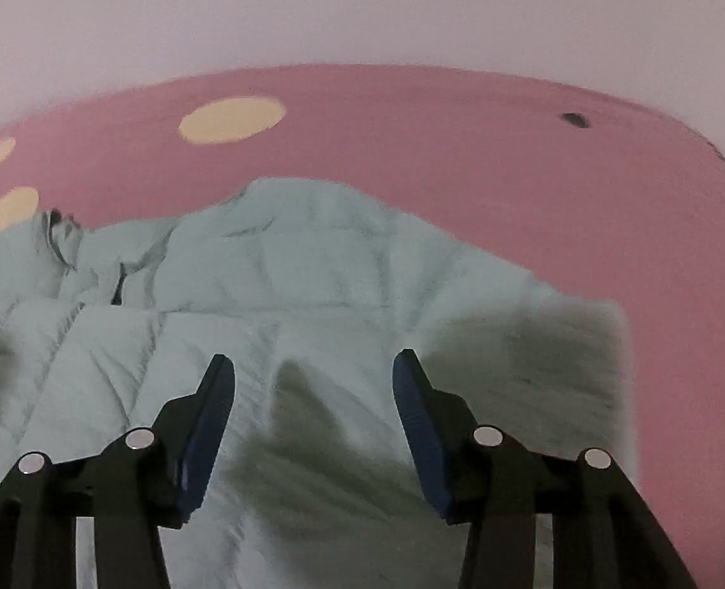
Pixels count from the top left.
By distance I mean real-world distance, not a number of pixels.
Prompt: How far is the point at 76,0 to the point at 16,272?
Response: The point at 76,0 and the point at 16,272 sit about 45.2 cm from each other.

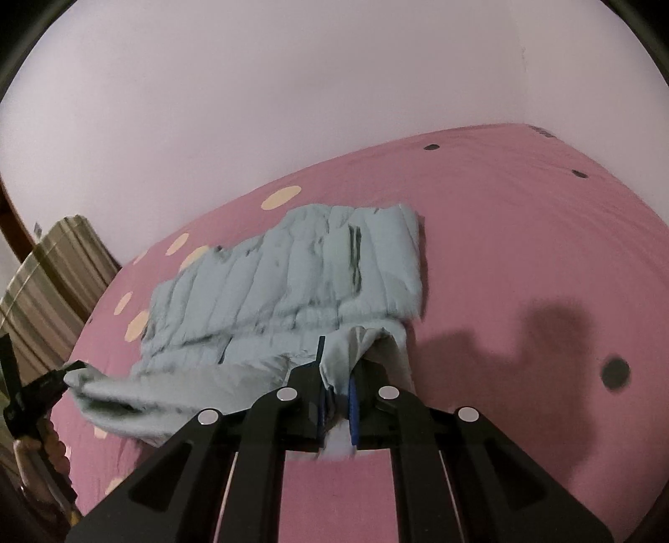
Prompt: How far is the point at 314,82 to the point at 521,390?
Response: The point at 314,82 and the point at 521,390 sit about 74.9 cm from each other.

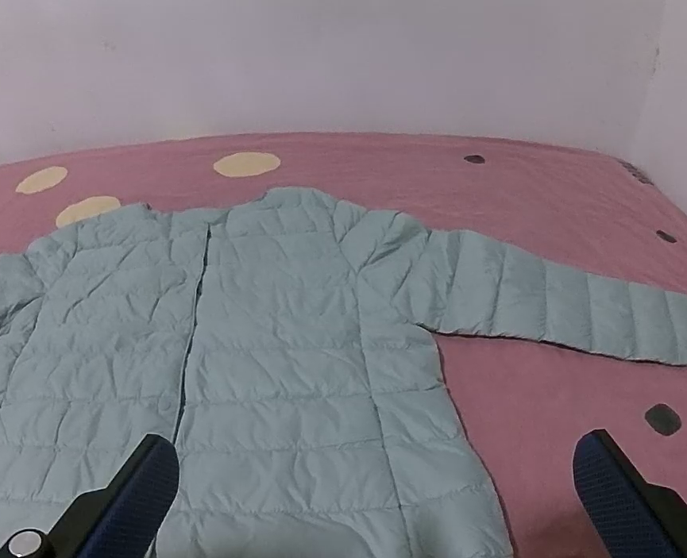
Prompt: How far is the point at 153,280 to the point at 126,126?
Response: The point at 153,280 and the point at 126,126 sit about 55.7 cm from each other.

